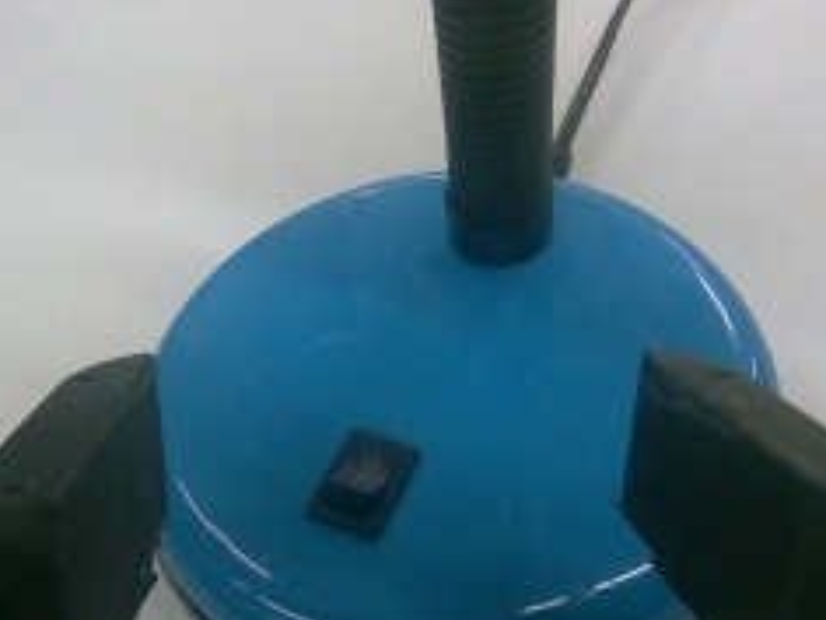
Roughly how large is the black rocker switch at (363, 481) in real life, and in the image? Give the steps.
True size ≈ 2.0 cm
Edges: (340, 526), (385, 439)
Size in pixels = sqrt((385 - 340)^2 + (526 - 439)^2) = 98 px
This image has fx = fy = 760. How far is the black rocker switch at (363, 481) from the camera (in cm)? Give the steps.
Distance = focal length * true size / size in pixels = 760 * 2.0 / 98 = 15.5 cm
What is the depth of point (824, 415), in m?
0.168
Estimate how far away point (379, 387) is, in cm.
15.9
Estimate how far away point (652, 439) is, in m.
0.096
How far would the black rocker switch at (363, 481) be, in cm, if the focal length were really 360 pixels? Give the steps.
Distance = focal length * true size / size in pixels = 360 * 2.0 / 98 = 7.3 cm
